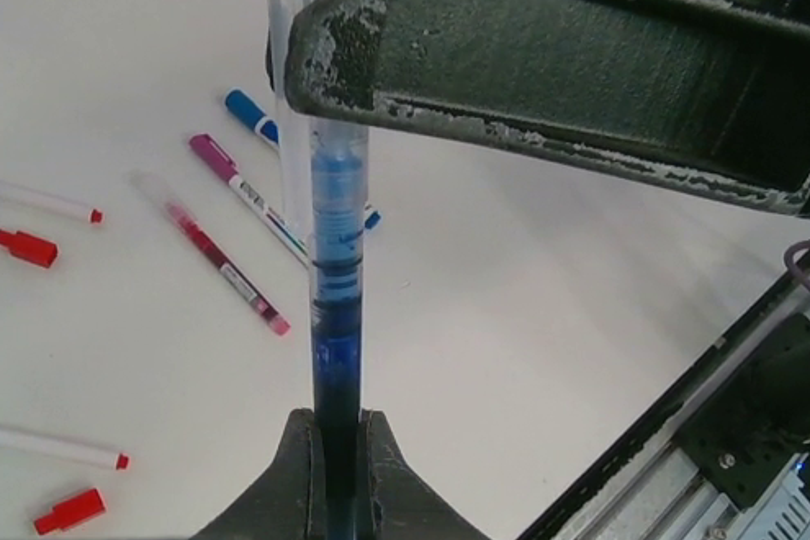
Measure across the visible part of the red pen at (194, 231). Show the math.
Real span ≈ 14.8 cm
Opposite edges: (139, 173), (288, 329)
Apparent span = √((288 - 139)² + (329 - 173)²) = 216 px
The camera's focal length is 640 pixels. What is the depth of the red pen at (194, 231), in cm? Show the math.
Distance from the camera = focal length · real span / apparent span = 640 · 14.8 / 216 = 43.9 cm
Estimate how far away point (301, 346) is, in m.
0.411
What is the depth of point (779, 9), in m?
0.091
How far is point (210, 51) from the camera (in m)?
0.489
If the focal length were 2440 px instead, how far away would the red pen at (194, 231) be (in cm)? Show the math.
Distance from the camera = focal length · real span / apparent span = 2440 · 14.8 / 216 = 167.2 cm
